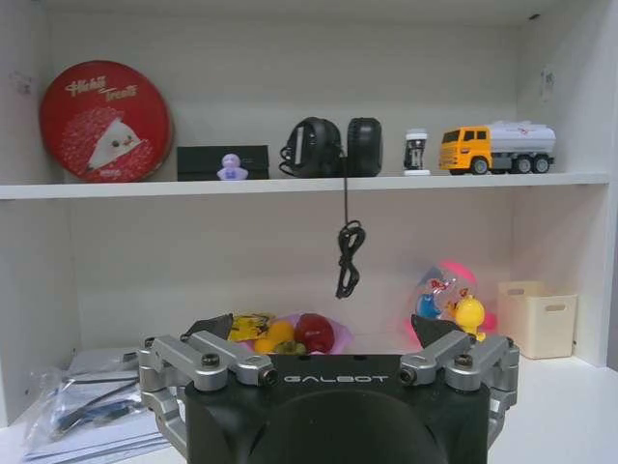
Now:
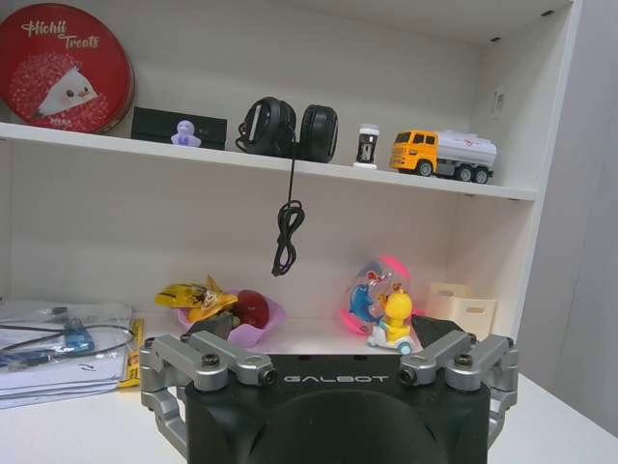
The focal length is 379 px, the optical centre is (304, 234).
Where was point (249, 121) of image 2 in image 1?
[292, 144]
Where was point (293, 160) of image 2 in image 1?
[345, 180]
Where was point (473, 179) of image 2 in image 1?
[533, 169]
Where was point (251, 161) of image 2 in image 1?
[302, 186]
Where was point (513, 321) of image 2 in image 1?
[601, 316]
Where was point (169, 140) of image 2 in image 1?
[215, 176]
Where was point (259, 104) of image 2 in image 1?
[301, 126]
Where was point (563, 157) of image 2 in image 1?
out of view
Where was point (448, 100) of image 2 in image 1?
[490, 88]
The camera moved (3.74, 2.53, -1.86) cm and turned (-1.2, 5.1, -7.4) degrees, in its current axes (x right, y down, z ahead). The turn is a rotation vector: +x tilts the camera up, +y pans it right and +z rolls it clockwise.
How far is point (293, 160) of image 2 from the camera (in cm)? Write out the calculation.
Match in image 1: (345, 180)
Lens distortion: small
Without the rotation = (345, 180) rotated by (1.2, -5.1, 7.4) degrees = (318, 176)
Parallax in x = 318 - 293 = 25 px
Pixels from centre = 318 - 304 = 14 px
Depth = (focal length × move right - pixels from centre × move ahead) / parallax = (379 × 3.74 - 14 × (-1.86)) / 25 = (1417.46 - (-26.04)) / 25 = 1443.5 / 25 = 57.7 cm
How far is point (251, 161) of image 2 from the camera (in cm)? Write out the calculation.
Match in image 1: (302, 186)
Lens distortion: small
Without the rotation = (302, 186) rotated by (1.2, -5.1, 7.4) degrees = (275, 176)
Parallax in x = 275 - 251 = 24 px
Pixels from centre = 275 - 304 = -29 px
Depth = (focal length × move right - pixels from centre × move ahead) / parallax = (379 × 3.74 - (-29) × (-1.86)) / 24 = (1417.46 - 53.94) / 24 = 1363.52 / 24 = 56.8 cm
